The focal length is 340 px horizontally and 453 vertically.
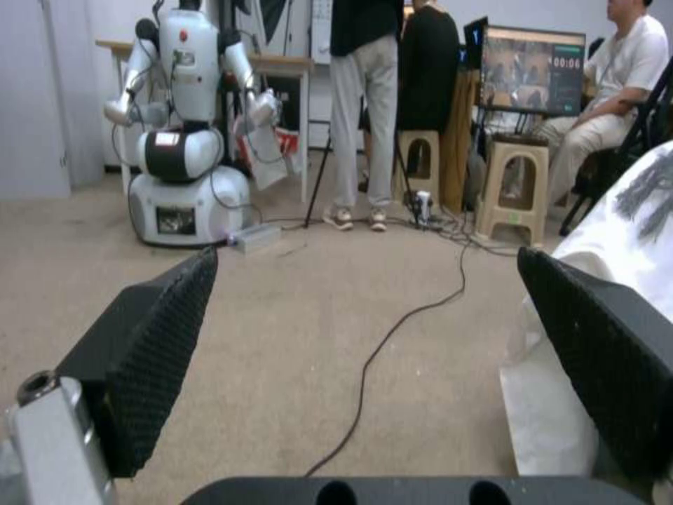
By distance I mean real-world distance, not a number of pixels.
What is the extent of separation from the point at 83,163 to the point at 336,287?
1.920 metres

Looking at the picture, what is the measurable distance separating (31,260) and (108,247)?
0.860 ft

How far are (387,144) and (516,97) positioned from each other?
2.231 ft

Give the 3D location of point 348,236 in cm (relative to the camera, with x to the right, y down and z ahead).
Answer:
(4.3, -6.7, 182.5)

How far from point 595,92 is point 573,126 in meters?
0.286

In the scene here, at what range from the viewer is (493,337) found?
3.740ft

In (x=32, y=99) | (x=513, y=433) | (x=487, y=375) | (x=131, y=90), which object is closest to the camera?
(x=513, y=433)

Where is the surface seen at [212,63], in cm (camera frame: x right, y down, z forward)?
(-53.6, -59.4, 142.6)

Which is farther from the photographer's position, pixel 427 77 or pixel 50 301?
pixel 427 77

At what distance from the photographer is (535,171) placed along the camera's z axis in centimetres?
178.6

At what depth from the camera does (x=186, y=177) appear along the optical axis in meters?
1.442

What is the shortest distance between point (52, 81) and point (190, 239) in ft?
3.949

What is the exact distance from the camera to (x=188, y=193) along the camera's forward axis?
4.890 ft

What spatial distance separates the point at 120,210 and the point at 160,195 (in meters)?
0.643

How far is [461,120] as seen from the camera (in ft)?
7.254

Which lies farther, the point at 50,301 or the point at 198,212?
the point at 198,212

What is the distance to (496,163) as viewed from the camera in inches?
71.46

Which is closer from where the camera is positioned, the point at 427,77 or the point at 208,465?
the point at 208,465

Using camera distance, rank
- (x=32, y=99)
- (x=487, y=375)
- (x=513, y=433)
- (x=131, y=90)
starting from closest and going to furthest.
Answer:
(x=513, y=433)
(x=487, y=375)
(x=131, y=90)
(x=32, y=99)

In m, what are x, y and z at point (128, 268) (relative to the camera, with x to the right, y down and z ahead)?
(-0.859, 0.046, 1.378)

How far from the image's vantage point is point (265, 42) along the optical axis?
2921 mm

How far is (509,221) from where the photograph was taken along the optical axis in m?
1.844

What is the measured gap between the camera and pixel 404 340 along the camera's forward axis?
110.1 centimetres
